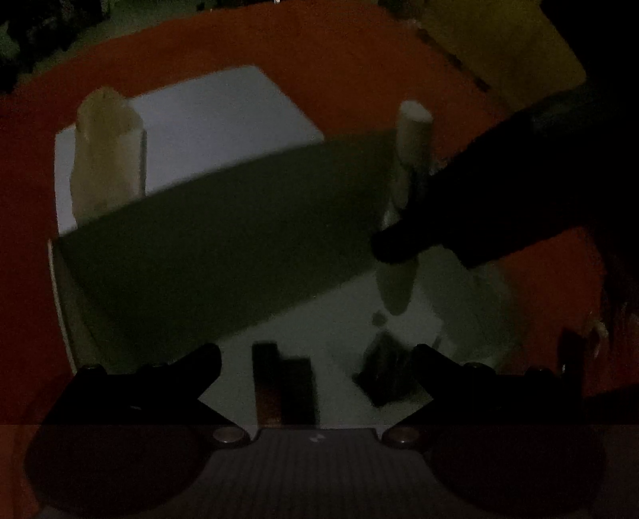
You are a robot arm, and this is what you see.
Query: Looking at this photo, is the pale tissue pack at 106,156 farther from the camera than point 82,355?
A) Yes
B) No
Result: A) Yes
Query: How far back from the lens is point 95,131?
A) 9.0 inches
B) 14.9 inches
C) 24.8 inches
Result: A) 9.0 inches
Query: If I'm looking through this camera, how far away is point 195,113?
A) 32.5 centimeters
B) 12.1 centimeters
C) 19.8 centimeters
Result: A) 32.5 centimeters
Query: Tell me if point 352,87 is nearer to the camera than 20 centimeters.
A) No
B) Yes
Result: A) No
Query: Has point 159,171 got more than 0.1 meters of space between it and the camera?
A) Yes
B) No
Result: A) Yes
